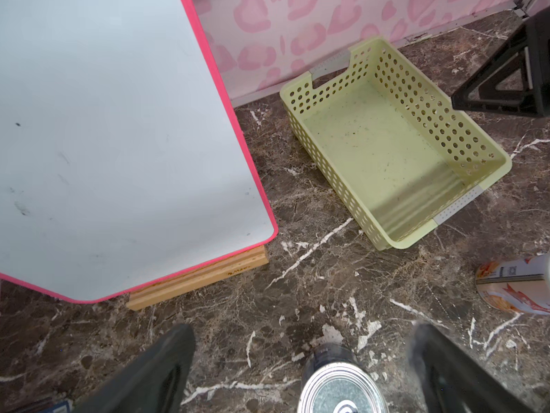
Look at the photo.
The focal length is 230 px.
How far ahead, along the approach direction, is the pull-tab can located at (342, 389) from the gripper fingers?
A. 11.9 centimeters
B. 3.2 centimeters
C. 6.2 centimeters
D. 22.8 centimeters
C.
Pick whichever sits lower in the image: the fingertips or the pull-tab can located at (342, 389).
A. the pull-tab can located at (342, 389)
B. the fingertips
A.
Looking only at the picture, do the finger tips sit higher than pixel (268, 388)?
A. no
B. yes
B.
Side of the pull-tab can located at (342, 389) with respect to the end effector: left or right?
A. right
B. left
A.
